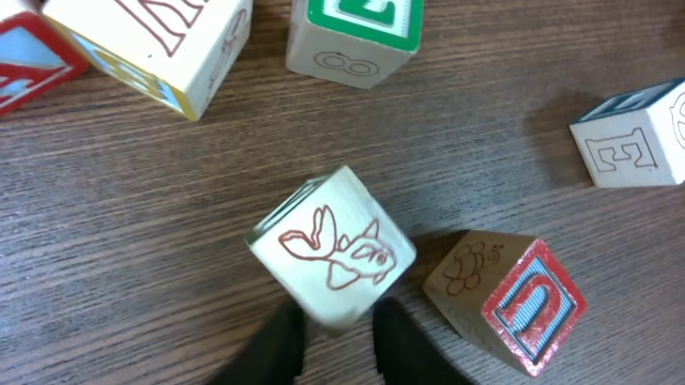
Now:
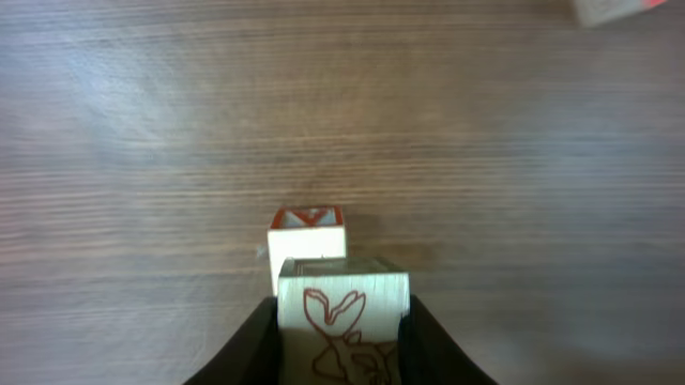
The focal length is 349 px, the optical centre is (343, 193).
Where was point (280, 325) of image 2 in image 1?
on the gripper
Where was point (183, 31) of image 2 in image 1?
out of view
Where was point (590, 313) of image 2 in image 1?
out of view
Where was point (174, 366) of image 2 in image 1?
out of view
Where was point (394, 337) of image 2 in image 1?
moved
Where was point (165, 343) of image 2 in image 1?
out of view
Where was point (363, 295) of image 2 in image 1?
moved
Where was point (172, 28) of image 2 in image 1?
out of view
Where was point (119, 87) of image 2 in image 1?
out of view
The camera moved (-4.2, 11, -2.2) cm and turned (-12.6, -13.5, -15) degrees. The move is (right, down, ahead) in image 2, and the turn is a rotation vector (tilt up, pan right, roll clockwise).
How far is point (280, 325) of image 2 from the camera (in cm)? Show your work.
Match in image 1: it moves with the camera, so can't triangulate
Depth by eye ≈ 8.2 cm
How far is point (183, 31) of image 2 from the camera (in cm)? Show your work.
Match in image 1: out of view, so can't triangulate
Depth by eye ≈ 14.2 cm
